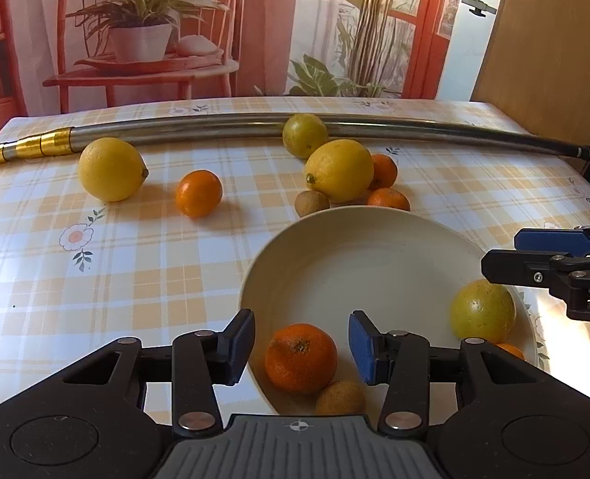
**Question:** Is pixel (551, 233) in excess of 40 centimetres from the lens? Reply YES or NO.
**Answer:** NO

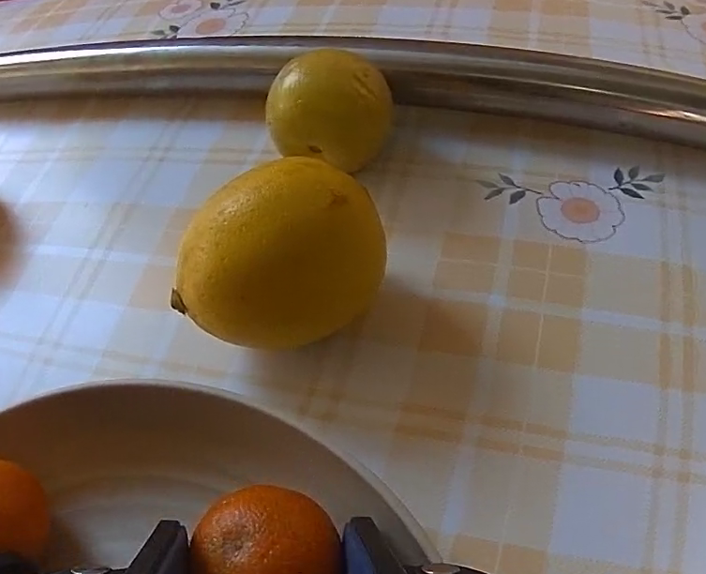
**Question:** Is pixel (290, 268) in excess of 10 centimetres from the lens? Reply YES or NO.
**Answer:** YES

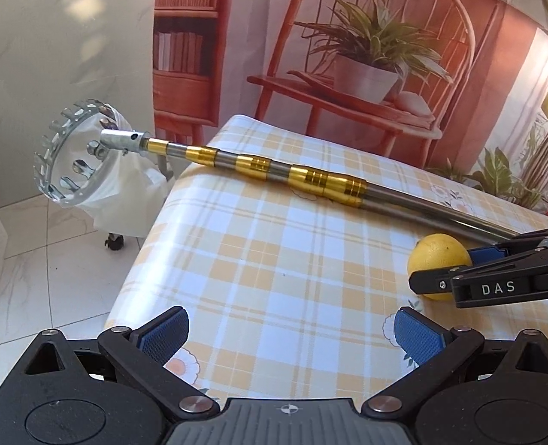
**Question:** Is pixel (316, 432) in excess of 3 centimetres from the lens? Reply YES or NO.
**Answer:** YES

